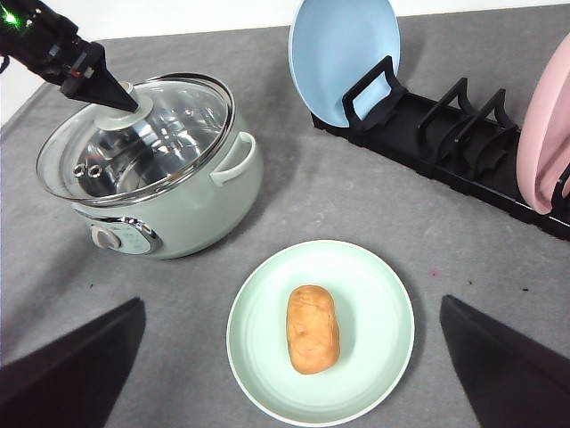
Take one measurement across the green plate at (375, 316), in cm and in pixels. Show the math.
True span ≈ 19.7 cm
Opposite edges: (252, 401), (387, 266)
Span in the image = √((387 - 252)² + (401 - 266)²) = 191 px
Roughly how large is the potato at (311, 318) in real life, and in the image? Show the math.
True span ≈ 8.5 cm
Opposite edges: (309, 285), (315, 372)
Span in the image = √((315 - 309)² + (372 - 285)²) = 87 px
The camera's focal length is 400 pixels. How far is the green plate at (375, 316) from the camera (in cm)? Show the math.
Distance = focal length × true span / span in the image = 400 × 19.7 / 191 = 41.3 cm
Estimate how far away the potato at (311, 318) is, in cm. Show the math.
Distance = focal length × true span / span in the image = 400 × 8.5 / 87 = 39.1 cm
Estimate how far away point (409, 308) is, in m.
0.41
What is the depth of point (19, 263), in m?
0.62
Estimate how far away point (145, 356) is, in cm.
47.8
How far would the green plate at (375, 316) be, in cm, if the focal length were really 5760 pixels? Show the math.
Distance = focal length × true span / span in the image = 5760 × 19.7 / 191 = 594.1 cm
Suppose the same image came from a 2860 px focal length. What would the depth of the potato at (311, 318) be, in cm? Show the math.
Distance = focal length × true span / span in the image = 2860 × 8.5 / 87 = 279.4 cm
